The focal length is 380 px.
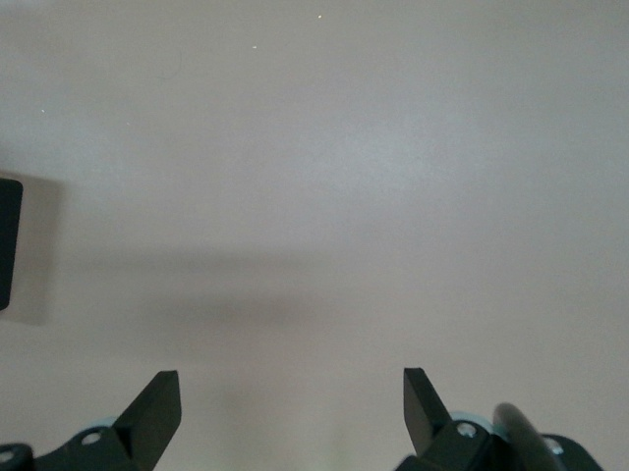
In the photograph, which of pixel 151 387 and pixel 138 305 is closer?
pixel 151 387

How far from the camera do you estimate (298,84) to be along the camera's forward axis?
2.029ft

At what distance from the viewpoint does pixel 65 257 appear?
25.51 inches

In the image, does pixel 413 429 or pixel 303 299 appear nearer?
pixel 413 429

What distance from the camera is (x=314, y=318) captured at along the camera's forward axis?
65.6 cm

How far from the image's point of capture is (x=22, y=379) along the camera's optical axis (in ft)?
2.193

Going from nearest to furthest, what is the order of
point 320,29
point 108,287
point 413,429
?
point 413,429 < point 320,29 < point 108,287

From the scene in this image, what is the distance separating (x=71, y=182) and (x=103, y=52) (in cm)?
22.0

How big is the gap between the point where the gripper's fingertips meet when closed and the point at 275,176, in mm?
499

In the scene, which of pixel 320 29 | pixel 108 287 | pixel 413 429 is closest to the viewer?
pixel 413 429

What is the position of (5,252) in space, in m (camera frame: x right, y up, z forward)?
(-0.516, -0.026, 0.623)

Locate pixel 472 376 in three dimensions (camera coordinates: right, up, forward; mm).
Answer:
(273, -245, 664)

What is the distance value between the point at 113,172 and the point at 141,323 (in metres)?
0.263

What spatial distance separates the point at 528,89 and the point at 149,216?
2.168 feet

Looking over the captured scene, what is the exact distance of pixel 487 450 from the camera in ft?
0.315

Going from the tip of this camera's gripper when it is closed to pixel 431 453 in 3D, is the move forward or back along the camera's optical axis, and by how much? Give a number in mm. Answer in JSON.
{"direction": "back", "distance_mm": 75}

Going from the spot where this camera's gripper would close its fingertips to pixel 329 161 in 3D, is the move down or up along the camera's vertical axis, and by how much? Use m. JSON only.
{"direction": "up", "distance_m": 0.185}

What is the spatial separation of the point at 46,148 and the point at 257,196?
1.185 ft

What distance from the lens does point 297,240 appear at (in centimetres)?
64.3

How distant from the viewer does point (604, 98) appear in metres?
0.615

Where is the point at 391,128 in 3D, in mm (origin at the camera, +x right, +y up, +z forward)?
(123, 179, 624)

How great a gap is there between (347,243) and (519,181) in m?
0.305

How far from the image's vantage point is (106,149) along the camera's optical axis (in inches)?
24.81

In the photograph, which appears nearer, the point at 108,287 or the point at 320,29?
the point at 320,29

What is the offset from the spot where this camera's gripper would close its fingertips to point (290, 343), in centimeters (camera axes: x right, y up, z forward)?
(-3.5, -12.6, 49.7)

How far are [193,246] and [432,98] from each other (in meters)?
0.469

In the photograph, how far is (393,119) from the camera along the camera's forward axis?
2.042 ft
